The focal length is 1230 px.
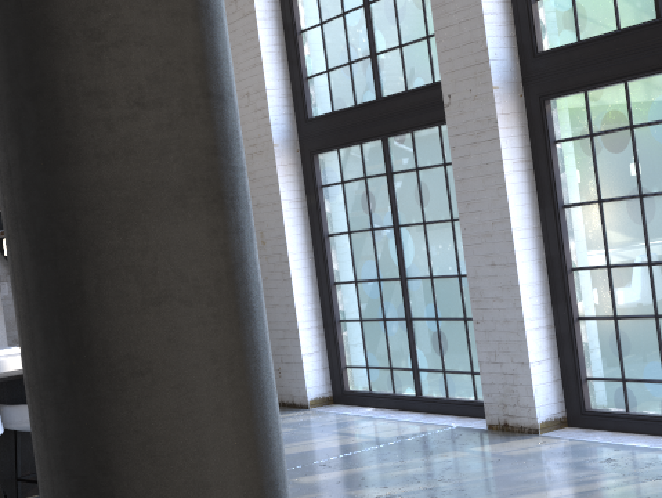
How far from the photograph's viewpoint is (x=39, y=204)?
7.96 feet

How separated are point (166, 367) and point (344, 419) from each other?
7.57 m

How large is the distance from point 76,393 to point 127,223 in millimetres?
350

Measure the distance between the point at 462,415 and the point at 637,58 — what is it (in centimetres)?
320

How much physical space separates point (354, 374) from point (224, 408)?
324 inches

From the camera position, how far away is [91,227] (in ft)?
7.84

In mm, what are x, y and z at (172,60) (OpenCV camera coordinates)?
(-316, -375, 2435)

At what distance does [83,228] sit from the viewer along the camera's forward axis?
94.1 inches

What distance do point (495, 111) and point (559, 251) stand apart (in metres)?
1.02

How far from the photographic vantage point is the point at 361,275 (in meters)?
10.3

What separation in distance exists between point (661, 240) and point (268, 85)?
14.3ft

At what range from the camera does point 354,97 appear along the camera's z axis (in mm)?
10077

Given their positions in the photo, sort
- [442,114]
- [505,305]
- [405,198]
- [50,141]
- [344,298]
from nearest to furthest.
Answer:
[50,141] → [505,305] → [442,114] → [405,198] → [344,298]

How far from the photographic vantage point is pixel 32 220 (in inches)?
96.0

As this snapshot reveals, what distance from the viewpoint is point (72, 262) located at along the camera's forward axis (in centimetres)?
240

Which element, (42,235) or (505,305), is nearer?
(42,235)

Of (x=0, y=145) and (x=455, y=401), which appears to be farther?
(x=455, y=401)

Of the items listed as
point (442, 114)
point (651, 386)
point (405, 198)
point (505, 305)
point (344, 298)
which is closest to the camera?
point (651, 386)

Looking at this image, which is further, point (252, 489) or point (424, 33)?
point (424, 33)

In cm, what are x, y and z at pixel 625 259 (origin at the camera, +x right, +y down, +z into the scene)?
(186, 7, 772)

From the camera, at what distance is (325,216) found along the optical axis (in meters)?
10.7

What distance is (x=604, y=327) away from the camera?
26.1ft

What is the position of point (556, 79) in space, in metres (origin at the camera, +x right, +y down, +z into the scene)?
(1.47, -1.10, 7.96)
